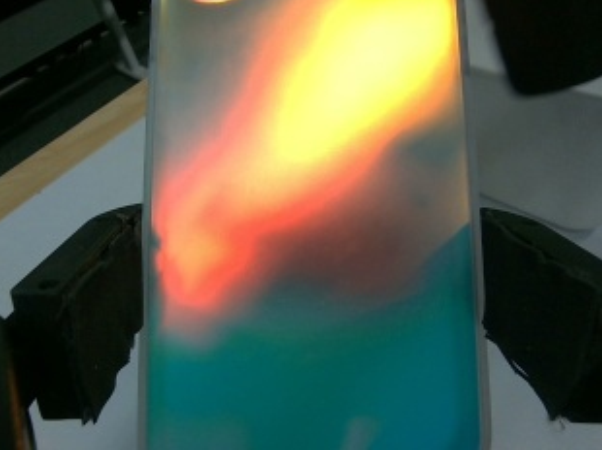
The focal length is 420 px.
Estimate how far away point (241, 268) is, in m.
0.09
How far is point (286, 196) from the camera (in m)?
0.09
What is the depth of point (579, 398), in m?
0.07
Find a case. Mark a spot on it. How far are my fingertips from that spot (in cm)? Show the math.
Where the fingertips would meet: at (306, 245), depth ≈ 11.4 cm
Case: at (311, 338), depth ≈ 8.5 cm
Ahead = object depth - fingertip depth = 8.5 - 11.4 = -2.9 cm
Right of the fingertips ≈ -0.1 cm
Down from the fingertips ≈ 1.7 cm
Distance = sqrt(ahead^2 + right^2 + down^2) = sqrt((-2.9)^2 + (-0.1)^2 + 1.7^2) = 3.4 cm
